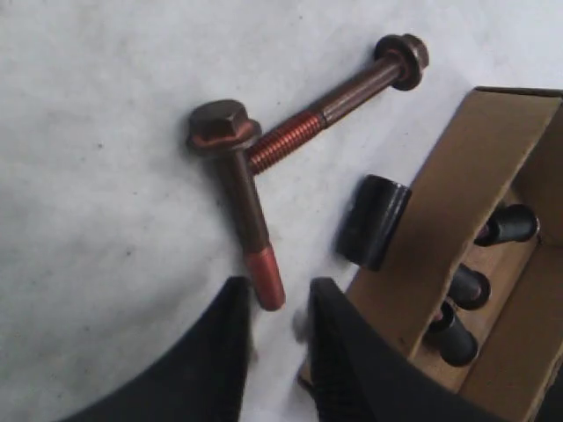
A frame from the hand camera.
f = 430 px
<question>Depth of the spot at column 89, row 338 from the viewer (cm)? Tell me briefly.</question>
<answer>Looks like 11.7 centimeters.</answer>
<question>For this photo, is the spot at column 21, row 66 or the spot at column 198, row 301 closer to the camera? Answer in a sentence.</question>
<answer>The spot at column 21, row 66 is nearer.</answer>
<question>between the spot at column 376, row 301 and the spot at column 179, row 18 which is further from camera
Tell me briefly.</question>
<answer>The spot at column 376, row 301, by depth.</answer>
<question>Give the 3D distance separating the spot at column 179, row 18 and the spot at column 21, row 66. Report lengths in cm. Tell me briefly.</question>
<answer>About 3.8 centimeters.</answer>
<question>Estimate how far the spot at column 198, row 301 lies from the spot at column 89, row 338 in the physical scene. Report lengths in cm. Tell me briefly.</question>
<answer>Around 3.2 centimeters, point to point.</answer>
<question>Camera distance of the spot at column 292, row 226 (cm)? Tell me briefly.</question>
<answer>About 15.0 centimeters.</answer>
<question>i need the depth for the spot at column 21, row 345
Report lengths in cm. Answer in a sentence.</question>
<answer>The depth is 10.7 centimeters.</answer>
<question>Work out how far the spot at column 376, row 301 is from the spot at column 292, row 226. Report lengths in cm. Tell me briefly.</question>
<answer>Approximately 4.7 centimeters.</answer>
